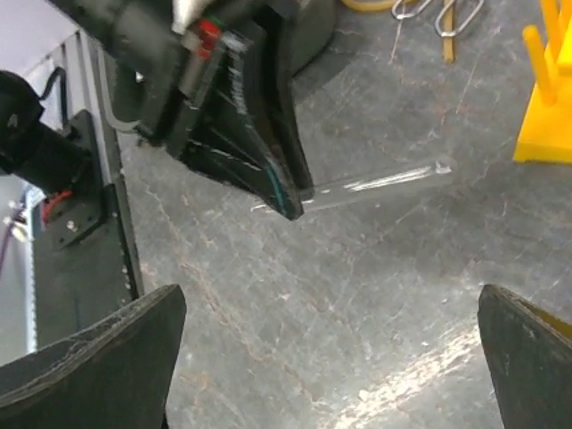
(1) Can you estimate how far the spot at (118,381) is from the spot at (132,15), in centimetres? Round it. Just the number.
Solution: 21
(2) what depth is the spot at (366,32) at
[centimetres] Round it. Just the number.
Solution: 48
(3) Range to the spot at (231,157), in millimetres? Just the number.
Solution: 309
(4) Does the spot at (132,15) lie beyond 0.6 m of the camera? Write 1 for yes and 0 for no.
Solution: 0
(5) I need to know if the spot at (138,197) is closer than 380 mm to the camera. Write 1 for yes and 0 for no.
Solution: 0
